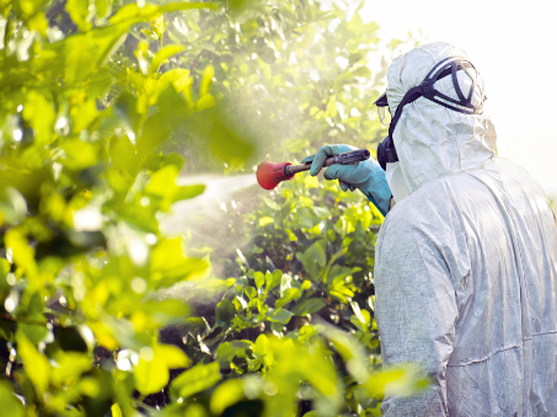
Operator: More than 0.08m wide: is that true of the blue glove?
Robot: Yes
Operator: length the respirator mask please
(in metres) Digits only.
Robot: 0.24
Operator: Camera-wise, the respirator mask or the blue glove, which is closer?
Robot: respirator mask
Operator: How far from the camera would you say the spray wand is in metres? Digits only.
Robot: 1.35
